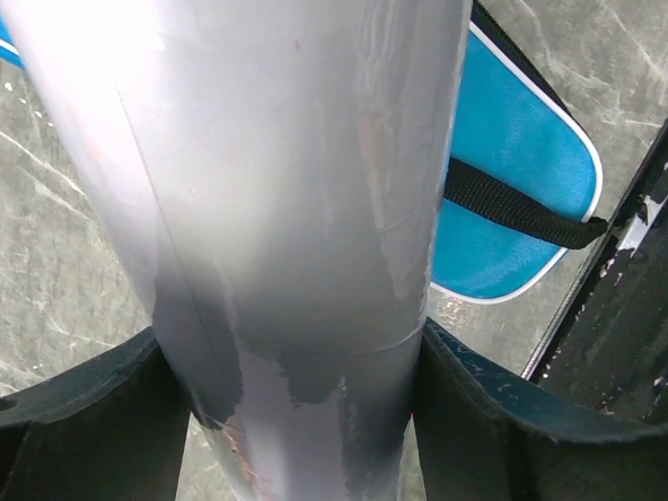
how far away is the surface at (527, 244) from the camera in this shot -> 9.5in.
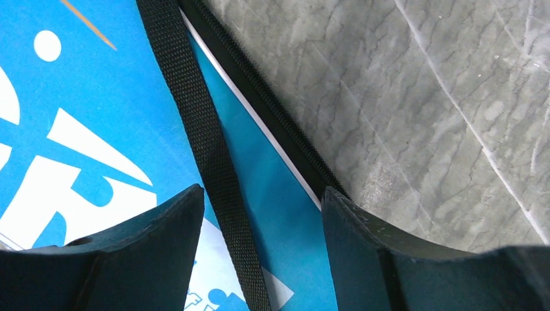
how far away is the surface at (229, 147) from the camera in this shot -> 5.8in.
